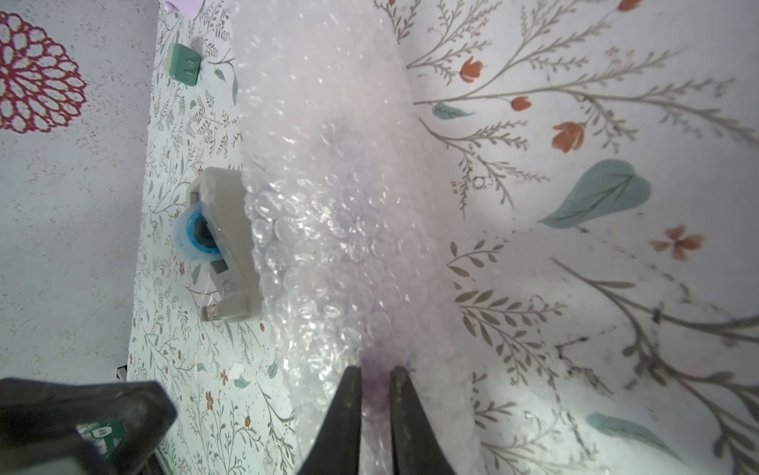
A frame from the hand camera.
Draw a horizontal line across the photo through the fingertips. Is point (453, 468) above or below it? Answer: Below.
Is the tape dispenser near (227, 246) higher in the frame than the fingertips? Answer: Yes.
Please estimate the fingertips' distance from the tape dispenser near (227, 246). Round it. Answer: 16 cm.
